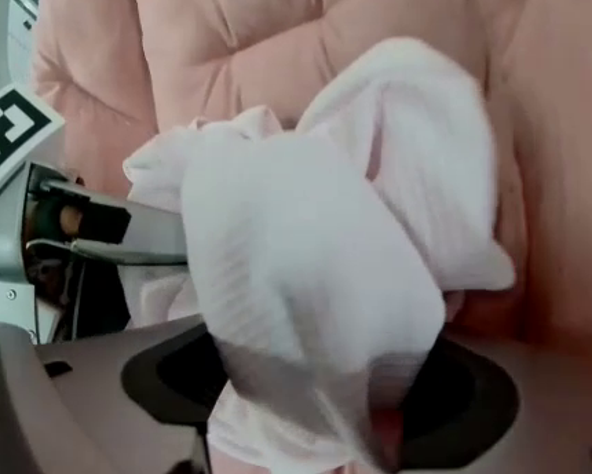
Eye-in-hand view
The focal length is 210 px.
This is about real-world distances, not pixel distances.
Input: how far away is pixel column 156, row 80 from pixel column 266, row 66
Output: 143 mm.
Input: how far apart pixel column 185, row 58 and pixel column 132, row 131
Output: 107 mm.
Input: Are the camera and pixel column 266, row 66 more than 80 mm apart? (yes/no)
Output: Yes.
